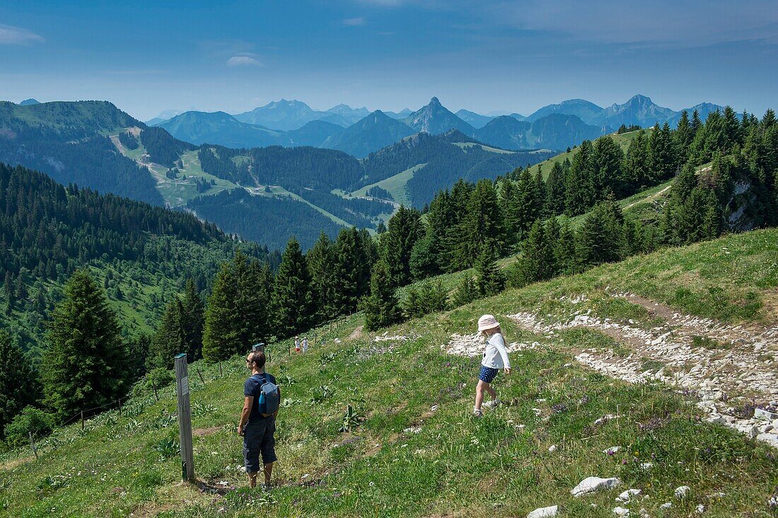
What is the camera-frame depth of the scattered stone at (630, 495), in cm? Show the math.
Edges: (616, 500), (640, 489)
Actual size across the view: about 38.2 cm
Size in pixels = sqrt((640 - 616)^2 + (500 - 489)^2) = 26 px
Focal length: about 440 px
Distance from the camera = focal length * actual size / size in pixels = 440 * 38.2 / 26 = 646.5 cm
